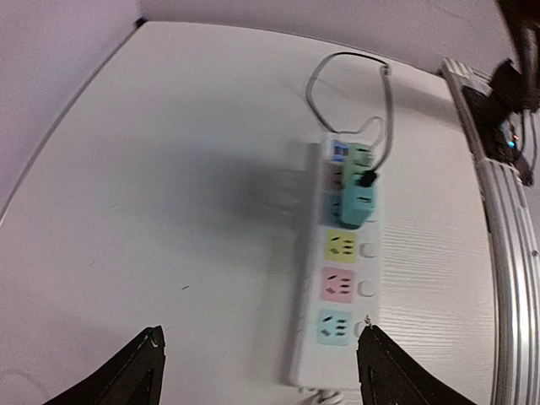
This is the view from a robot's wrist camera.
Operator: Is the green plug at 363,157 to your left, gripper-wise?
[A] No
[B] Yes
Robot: A
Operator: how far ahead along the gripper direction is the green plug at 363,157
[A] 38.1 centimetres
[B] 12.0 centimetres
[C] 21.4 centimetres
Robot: C
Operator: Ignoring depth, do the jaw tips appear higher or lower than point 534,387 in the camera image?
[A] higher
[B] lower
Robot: A
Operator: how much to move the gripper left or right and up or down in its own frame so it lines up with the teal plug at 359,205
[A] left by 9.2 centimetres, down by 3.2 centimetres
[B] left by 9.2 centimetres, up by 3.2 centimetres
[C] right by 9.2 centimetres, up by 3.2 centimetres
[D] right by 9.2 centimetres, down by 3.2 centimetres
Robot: D
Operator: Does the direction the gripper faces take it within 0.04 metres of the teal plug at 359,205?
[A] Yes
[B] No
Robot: B
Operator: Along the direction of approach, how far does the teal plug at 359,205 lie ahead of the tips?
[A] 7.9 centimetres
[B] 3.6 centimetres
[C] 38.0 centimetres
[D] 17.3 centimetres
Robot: D
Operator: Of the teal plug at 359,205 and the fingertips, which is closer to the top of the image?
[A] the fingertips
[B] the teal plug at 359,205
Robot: B
